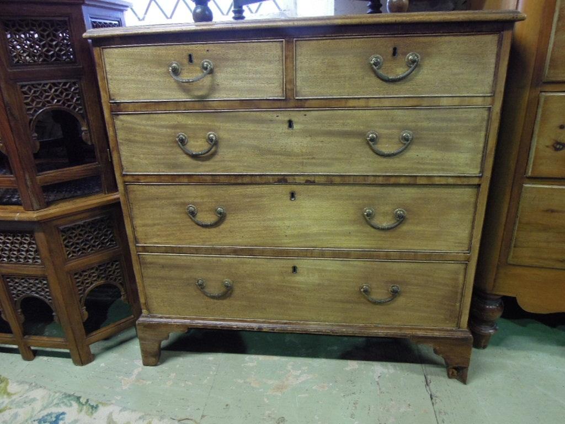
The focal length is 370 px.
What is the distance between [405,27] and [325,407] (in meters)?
1.06

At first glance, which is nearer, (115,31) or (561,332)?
(115,31)

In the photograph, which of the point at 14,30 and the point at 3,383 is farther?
the point at 3,383

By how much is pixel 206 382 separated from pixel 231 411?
0.48 ft

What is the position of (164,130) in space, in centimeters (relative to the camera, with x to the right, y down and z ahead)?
(-32, -22, 101)

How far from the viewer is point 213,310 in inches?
47.4

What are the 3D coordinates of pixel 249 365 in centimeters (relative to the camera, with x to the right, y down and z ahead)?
(-11, 53, 127)

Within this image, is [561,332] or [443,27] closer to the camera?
[443,27]

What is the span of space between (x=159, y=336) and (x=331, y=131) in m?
0.88

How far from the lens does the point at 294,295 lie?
3.78 feet

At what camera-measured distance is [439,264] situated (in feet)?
3.48

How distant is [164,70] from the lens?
0.96 m

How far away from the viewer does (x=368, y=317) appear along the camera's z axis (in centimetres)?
115

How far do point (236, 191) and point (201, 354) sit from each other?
655 mm

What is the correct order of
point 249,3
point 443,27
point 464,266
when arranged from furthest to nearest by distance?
1. point 249,3
2. point 464,266
3. point 443,27

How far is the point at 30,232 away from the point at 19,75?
1.50 ft

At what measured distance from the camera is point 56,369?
1.27 metres

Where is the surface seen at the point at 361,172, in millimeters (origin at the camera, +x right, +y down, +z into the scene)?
(211, -105, 990)

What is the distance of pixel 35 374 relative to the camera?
125 cm

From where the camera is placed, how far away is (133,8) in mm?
1667

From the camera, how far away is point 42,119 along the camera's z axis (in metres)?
1.43

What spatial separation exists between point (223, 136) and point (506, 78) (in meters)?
0.81

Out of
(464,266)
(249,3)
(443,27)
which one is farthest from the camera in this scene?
(249,3)
